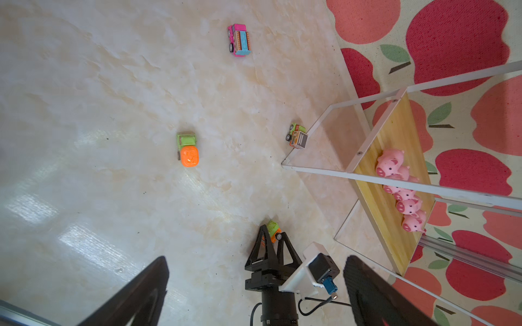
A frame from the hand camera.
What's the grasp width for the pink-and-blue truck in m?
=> 0.034
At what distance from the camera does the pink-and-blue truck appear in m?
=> 0.297
